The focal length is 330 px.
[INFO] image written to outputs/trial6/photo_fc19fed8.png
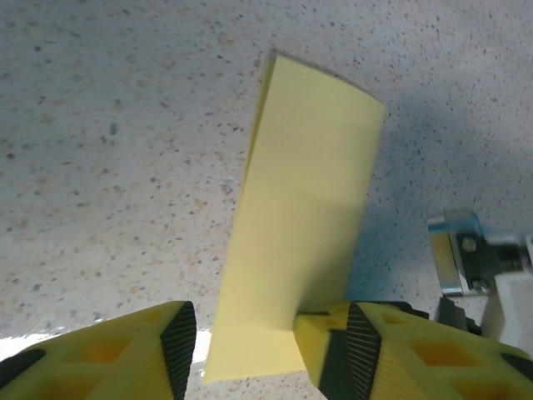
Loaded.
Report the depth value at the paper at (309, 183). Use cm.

20.9 cm

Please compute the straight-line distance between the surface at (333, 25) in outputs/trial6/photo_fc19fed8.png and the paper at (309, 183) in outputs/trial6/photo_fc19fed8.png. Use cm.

10.2 cm

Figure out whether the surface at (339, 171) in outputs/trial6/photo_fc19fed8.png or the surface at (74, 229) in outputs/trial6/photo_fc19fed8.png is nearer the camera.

The surface at (74, 229) in outputs/trial6/photo_fc19fed8.png

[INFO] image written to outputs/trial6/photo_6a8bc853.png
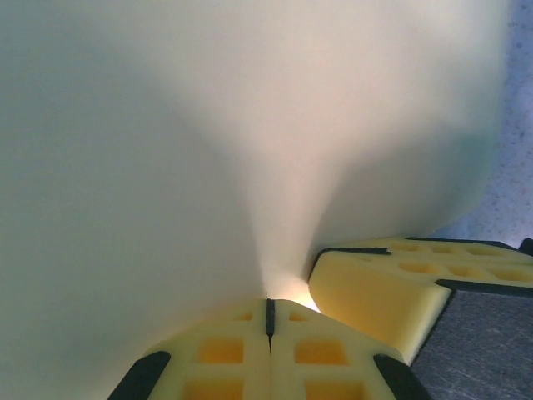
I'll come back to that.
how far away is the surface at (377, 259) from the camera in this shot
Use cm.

9.7 cm

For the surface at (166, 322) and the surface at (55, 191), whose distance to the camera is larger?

The surface at (166, 322)

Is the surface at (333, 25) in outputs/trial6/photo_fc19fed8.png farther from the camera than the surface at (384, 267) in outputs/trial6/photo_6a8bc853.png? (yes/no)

Yes

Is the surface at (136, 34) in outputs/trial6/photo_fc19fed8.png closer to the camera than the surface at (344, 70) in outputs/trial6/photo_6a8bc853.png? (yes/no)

No

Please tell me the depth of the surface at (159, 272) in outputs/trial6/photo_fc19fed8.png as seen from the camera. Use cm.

16.7 cm

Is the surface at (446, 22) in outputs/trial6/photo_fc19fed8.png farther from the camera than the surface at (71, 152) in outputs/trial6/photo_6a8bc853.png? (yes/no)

Yes

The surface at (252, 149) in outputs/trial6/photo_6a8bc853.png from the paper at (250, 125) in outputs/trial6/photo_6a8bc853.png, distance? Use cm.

0.6 cm

